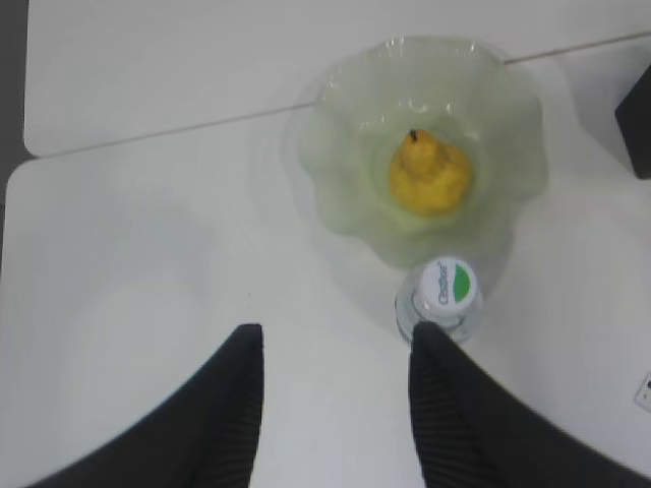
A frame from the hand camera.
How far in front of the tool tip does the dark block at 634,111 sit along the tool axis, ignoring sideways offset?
Still 35.6 centimeters.

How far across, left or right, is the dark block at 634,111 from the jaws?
26.9 centimeters right or so.

